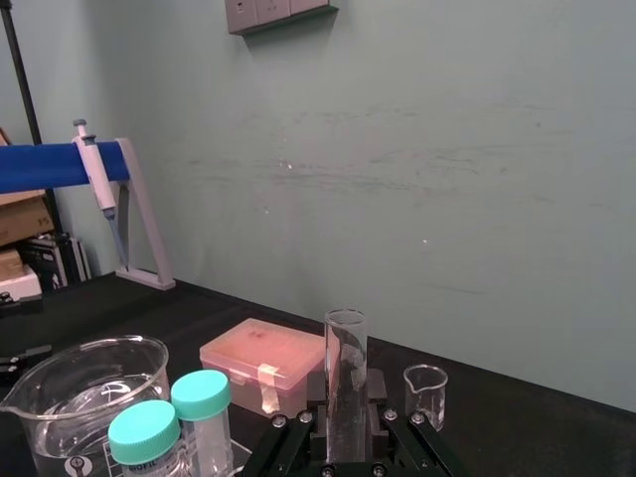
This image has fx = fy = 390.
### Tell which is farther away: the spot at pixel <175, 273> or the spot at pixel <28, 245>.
spot at pixel <28, 245>

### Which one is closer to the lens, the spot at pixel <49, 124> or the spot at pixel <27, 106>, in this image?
spot at pixel <27, 106>

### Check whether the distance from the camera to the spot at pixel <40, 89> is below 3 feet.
No

